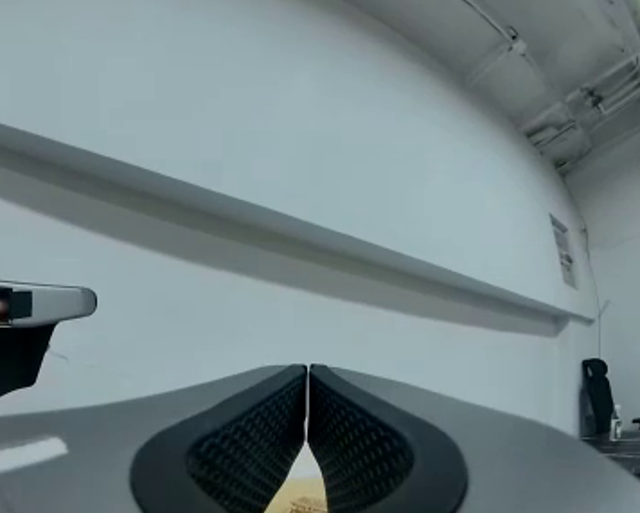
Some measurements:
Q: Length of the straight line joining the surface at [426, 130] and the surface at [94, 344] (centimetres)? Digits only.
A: 149.9
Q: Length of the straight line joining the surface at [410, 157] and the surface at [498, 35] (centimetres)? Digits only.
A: 134.9
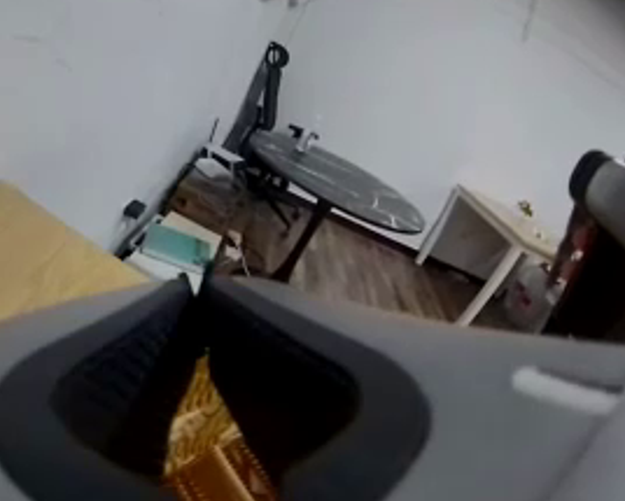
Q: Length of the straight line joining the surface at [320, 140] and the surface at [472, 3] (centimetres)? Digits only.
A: 163.3
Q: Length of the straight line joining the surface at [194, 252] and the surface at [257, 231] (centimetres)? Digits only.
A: 101.8
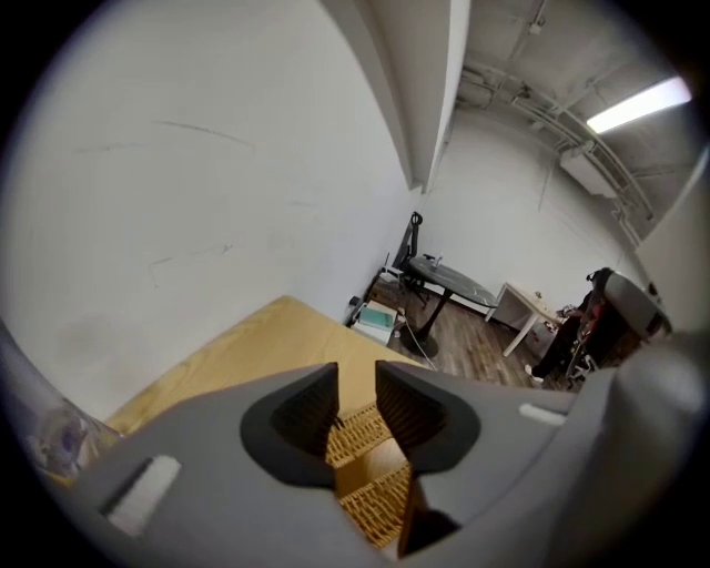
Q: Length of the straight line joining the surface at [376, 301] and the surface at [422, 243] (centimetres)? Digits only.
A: 141.1
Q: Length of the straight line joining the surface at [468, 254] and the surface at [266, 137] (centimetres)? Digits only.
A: 283.1
